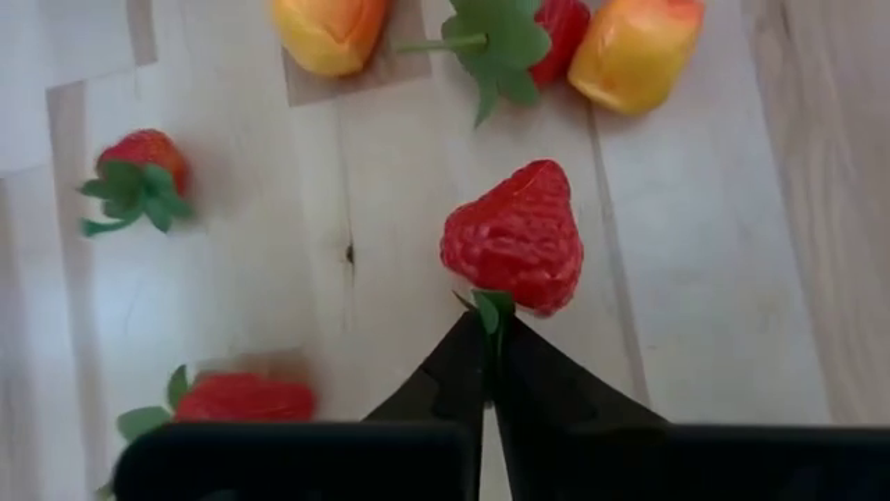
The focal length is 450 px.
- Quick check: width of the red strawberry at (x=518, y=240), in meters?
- About 0.03 m
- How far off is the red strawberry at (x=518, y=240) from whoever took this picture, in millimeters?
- About 96 mm
